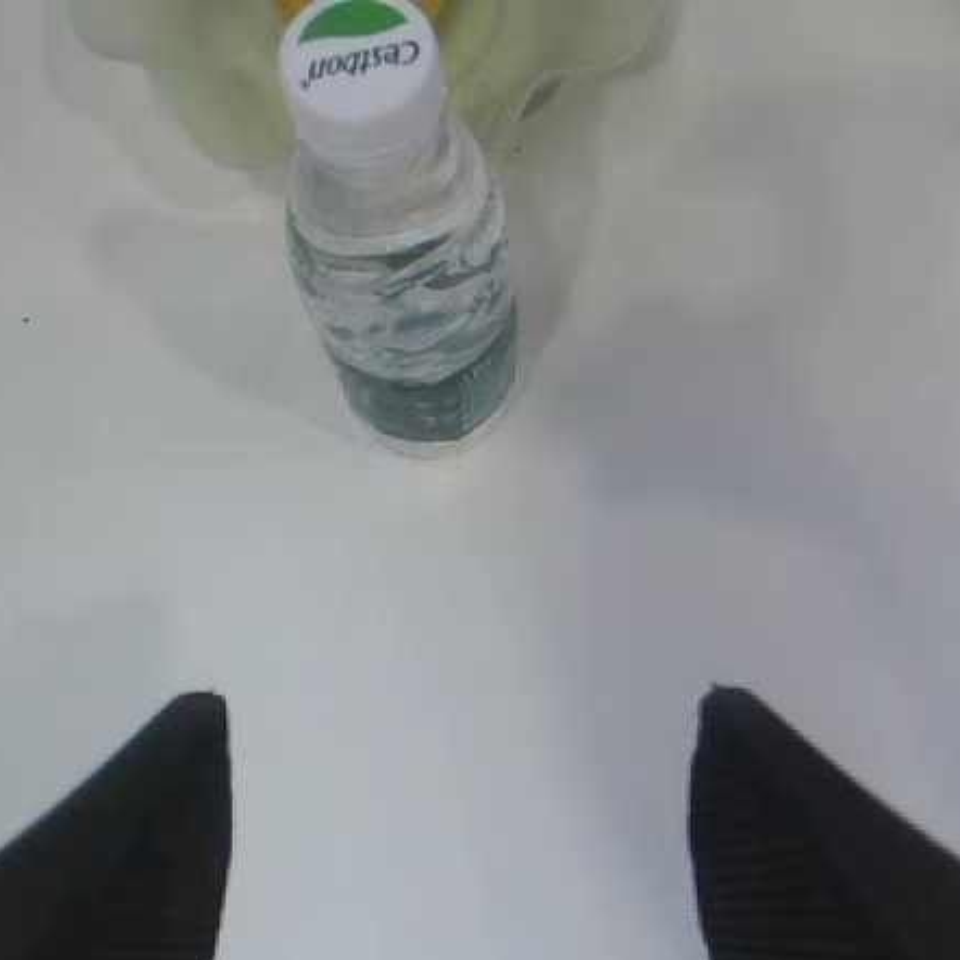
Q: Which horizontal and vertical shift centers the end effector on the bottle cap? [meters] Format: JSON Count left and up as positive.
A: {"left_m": 0.019, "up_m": 0.075}
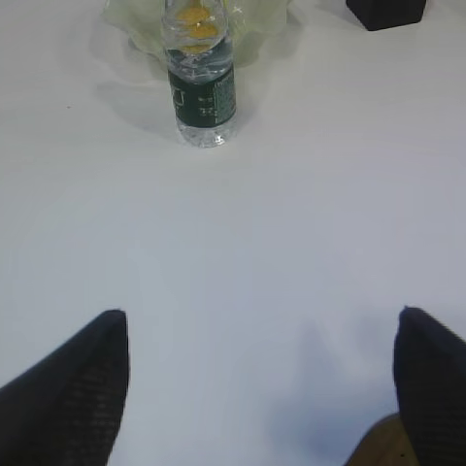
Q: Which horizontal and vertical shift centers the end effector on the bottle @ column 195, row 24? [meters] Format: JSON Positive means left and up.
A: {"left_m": 0.049, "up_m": 0.079}
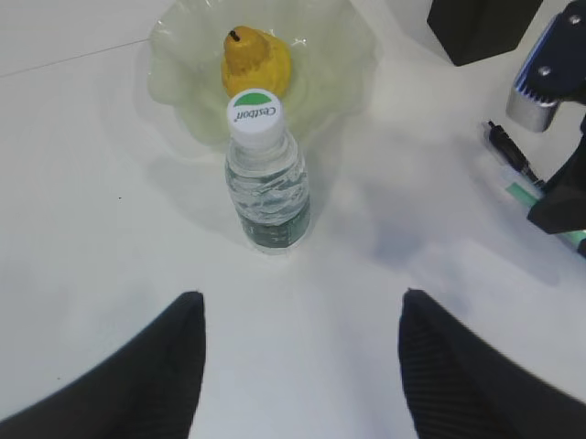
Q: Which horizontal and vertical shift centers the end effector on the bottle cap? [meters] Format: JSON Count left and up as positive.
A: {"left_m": 0.025, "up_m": 0.032}
